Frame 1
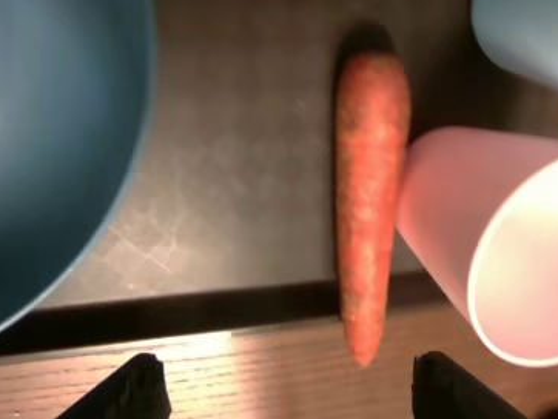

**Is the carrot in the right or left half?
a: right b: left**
a

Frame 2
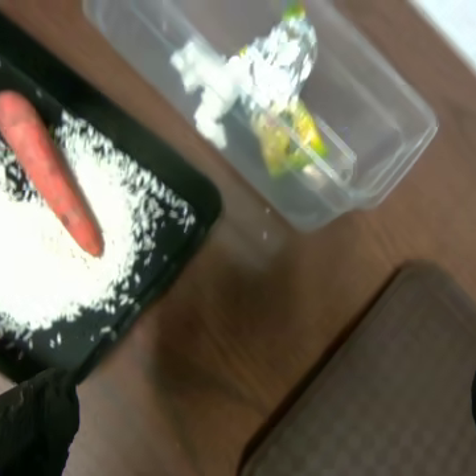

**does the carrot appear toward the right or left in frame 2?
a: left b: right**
a

